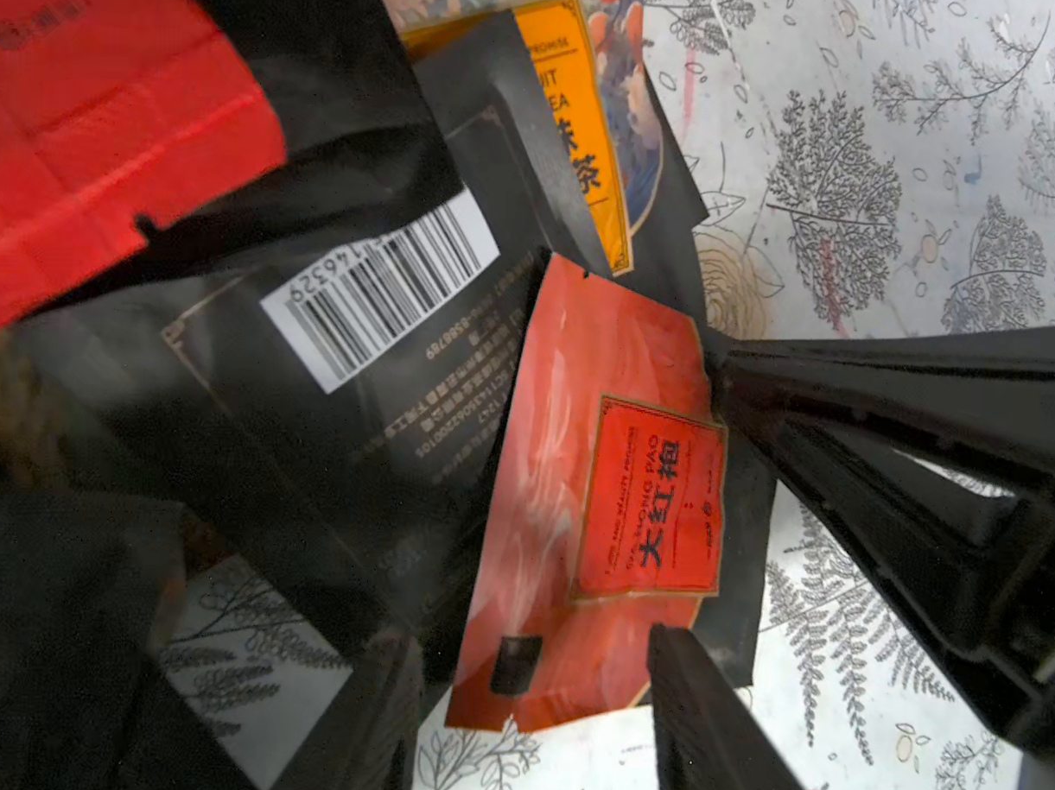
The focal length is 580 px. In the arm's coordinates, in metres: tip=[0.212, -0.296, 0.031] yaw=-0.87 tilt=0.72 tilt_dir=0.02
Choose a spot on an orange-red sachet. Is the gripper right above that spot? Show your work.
Orange-red sachet: pixel (593, 513)
Going straight down, the gripper lands at: (496, 631)
Error right in the image ≈ 0.020 m
Error up in the image ≈ 0.017 m
Image right, in the arm's axes = (cos(yaw), sin(yaw)) = (cos(-0.87), sin(-0.87)) = (0.645, -0.764)
Image up, in the arm's axes = (-sin(yaw), cos(yaw)) = (0.764, 0.645)
Move = error right × image right + error up × image up = 0.020 × (0.645, -0.764) + 0.017 × (0.764, 0.645) = (0.026, -0.004) m
Goal = tip + move = (0.212, -0.296) + (0.026, -0.004) = (0.238, -0.300) m
Distance to move = √(0.026² + (-0.004)²) = 0.026 m
Lined up (within 0.02 m)? 0.026 ≥ 0.02, so no
